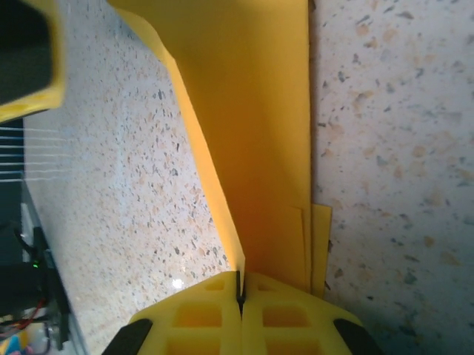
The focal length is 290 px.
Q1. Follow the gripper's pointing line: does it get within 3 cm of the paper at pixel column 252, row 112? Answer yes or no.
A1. No.

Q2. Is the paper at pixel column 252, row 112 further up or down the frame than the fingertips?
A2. Up.

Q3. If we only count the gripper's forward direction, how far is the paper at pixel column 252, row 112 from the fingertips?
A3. Approx. 2.1 cm.

